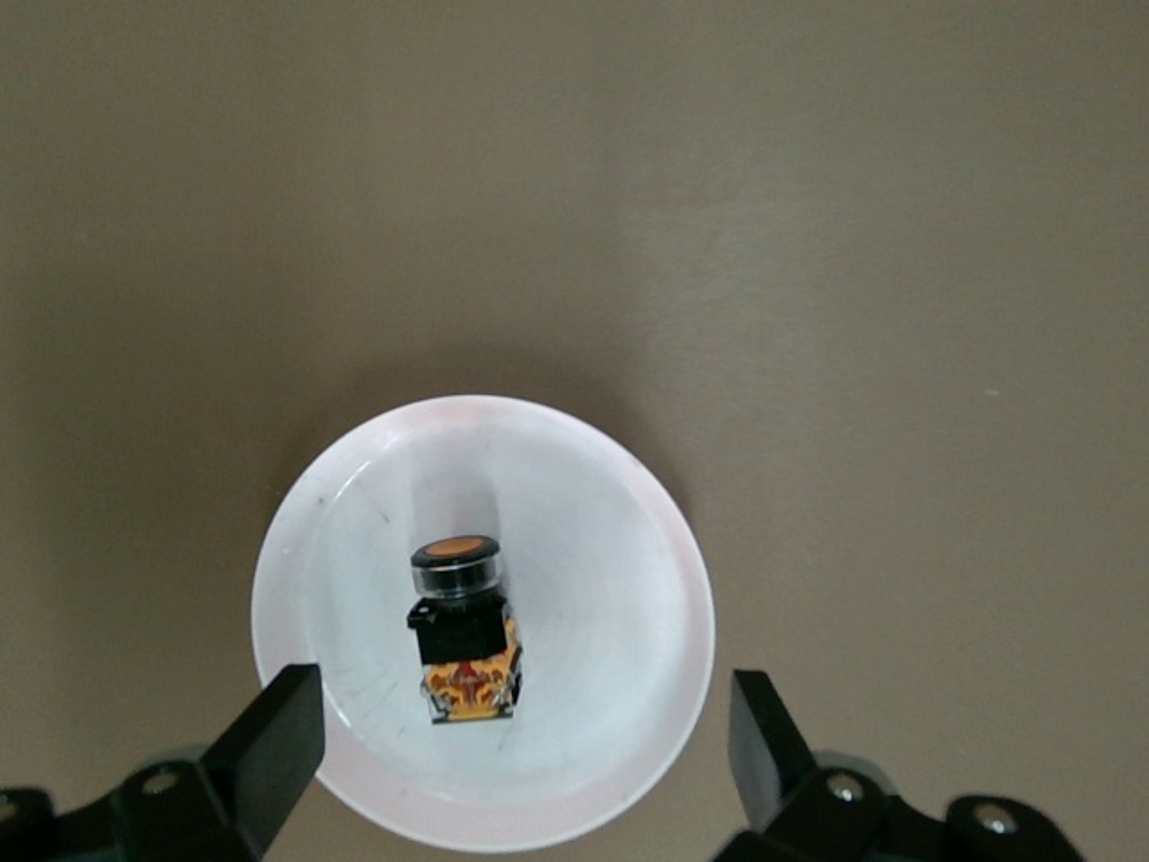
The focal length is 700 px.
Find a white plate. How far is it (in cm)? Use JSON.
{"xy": [607, 588], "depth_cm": 28.0}
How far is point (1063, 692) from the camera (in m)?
0.278
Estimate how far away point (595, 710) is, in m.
0.285
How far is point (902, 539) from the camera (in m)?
0.277
